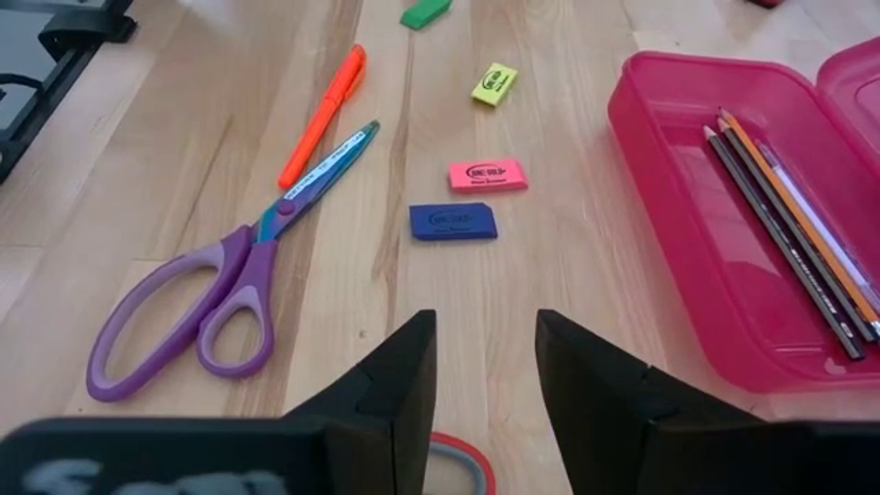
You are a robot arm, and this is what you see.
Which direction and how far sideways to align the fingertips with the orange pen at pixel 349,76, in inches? 3.0 inches to the left
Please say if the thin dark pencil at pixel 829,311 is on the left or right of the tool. Right
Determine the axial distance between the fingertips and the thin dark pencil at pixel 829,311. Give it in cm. 11.5 centimeters
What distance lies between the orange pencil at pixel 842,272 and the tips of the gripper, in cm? 25.6 centimeters
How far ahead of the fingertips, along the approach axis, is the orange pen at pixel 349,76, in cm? 24.4 centimeters
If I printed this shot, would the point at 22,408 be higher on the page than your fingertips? No
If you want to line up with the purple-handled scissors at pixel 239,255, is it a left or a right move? Left
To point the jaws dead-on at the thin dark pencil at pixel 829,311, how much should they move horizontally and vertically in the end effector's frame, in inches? 7.7 inches to the right, 2.3 inches down
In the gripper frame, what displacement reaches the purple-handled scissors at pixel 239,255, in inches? 4.6 inches to the left, 1.1 inches down, 4.7 inches forward
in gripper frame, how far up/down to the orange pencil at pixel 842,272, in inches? 1.7 inches down
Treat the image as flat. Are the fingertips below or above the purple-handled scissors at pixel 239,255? Below
